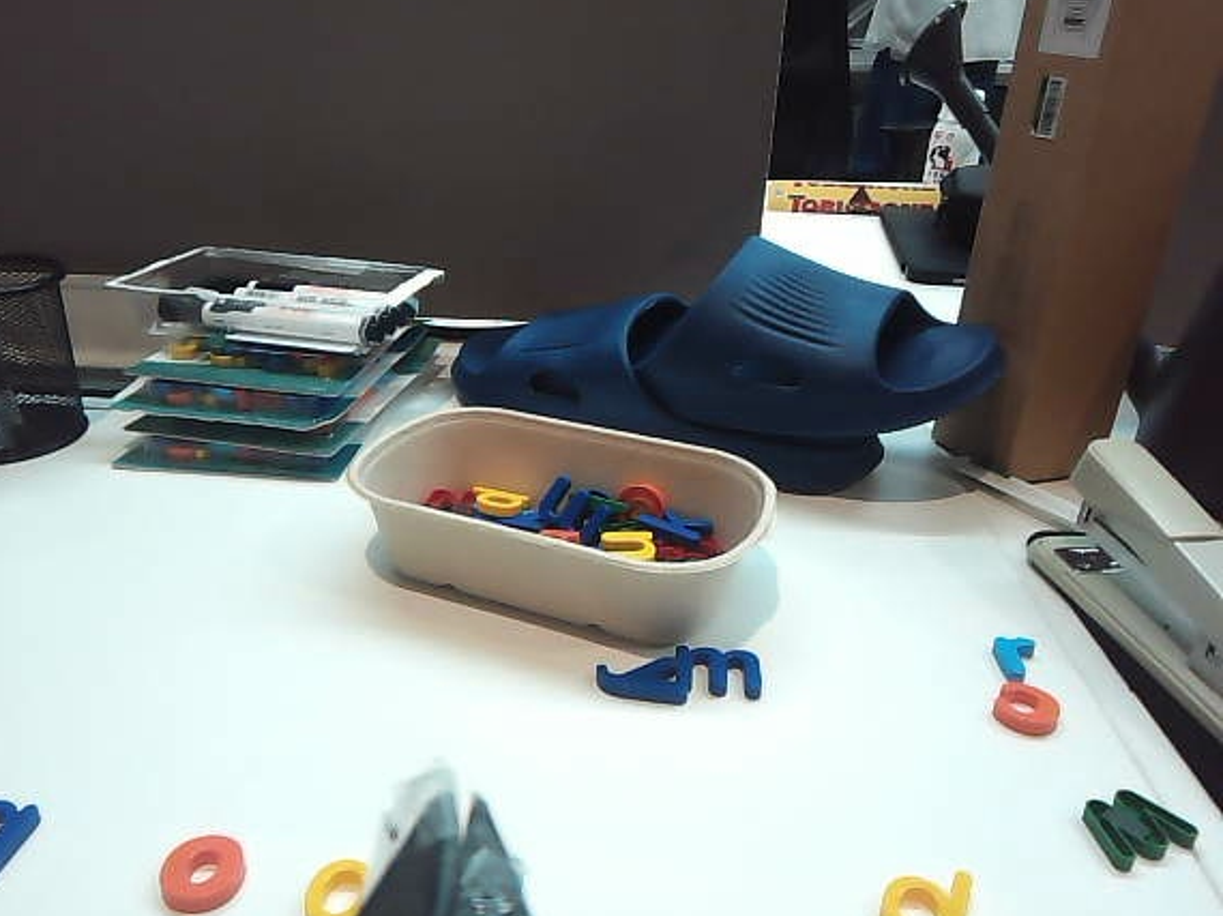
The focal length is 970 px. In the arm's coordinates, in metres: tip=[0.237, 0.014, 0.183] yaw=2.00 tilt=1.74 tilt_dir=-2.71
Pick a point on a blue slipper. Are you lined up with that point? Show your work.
Blue slipper: at (797, 348)
Going straight down, the gripper lands: below the image
Gap right in the image ≈ 0.129 m
Gap up in the image ≈ 0.413 m
Image right, in the arm's axes = (cos(yaw), sin(yaw)) = (cos(2.00), sin(2.00)) = (-0.416, 0.909)
Image up, in the arm's axes = (-sin(yaw), cos(yaw)) = (-0.909, -0.416)
Move = gap right * image right + gap up * image up = 0.129 * (-0.416, 0.909) + 0.413 * (-0.909, -0.416) = (-0.429, -0.055) m
New position = tip + move = (0.237, 0.014) + (-0.429, -0.055) = (-0.192, -0.041) m
Length of the move = sqrt((-0.429)^2 + (-0.055)^2) = 0.433 m
Lined up (within 0.02 m)? 0.433 >= 0.02, so no
